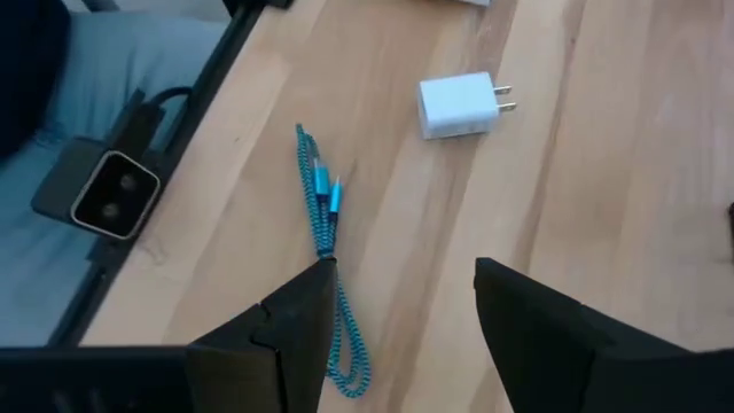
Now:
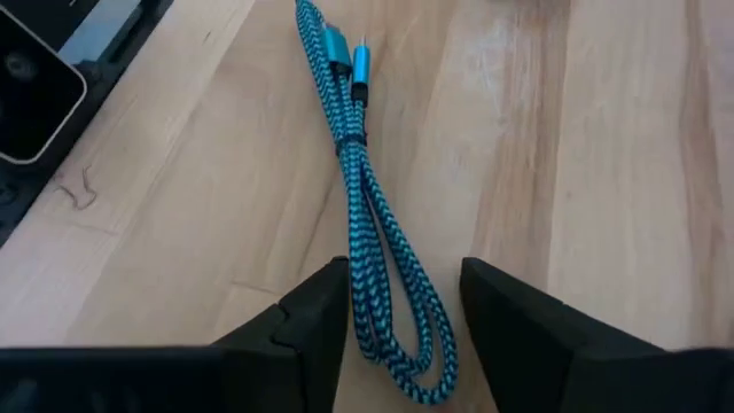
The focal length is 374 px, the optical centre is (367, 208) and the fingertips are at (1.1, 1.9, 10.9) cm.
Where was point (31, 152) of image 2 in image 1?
[127, 230]
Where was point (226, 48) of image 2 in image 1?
[249, 154]
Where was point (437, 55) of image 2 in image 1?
[386, 181]
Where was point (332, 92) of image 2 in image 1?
[316, 213]
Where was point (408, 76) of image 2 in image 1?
[366, 194]
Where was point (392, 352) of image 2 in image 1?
[335, 374]
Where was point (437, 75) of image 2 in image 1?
[384, 197]
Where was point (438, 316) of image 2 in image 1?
[362, 355]
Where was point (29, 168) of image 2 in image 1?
[126, 240]
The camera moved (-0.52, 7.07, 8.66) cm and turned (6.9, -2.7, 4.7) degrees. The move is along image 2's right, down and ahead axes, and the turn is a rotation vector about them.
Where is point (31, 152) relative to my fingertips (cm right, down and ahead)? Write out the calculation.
Same point in image 1: (127, 230)
Lens distortion: small
Without the rotation = (127, 230) rotated by (-6.9, 2.7, -4.7) degrees = (152, 293)
Shift in y = 293 - 152 = 141 px
Pixels from centre = 293 - 208 = 85 px
Depth = (focal length * move down - pixels from centre * move ahead) / shift = (374 * 7.07 - 85 * 8.66) / 141 = (2644.18 - 736.1) / 141 = 1908.08 / 141 = 13.5 cm
Right of the camera ≈ -12.3 cm
Down from the camera ≈ -2.1 cm
From the fingertips = (right, down, depth) - fingertips = (-12.3, -2.1, 13.5) - (1.1, 1.9, 10.9) = (-13.4, -4.0, 2.6) cm
Between the fingers? no
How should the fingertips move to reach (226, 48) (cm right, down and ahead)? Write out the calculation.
Same point in image 1: (249, 154)
Lens distortion: small
Without the rotation = (249, 154) rotated by (-6.9, 2.7, -4.7) degrees = (267, 209)
Shift in y = 209 - 48 = 161 px
Pixels from centre = 209 - 208 = 1 px
Depth = (focal length * move down - pixels from centre * move ahead) / shift = (374 * 7.07 - 1 * 8.66) / 161 = (2644.18 - 8.66) / 161 = 2635.52 / 161 = 16.4 cm
Right of the camera = (x - centre x) * depth / focal length = (226 - 367) * 16.4 / 374 = -6.2 cm
Down from the camera = (y - centre y) * depth / focal length = (48 - 208) * 16.4 / 374 = -7.0 cm
From the fingertips = (right, down, depth) - fingertips = (-6.2, -7.0, 16.4) - (1.1, 1.9, 10.9) = (-7.3, -8.9, 5.5) cm
Between the fingers? no
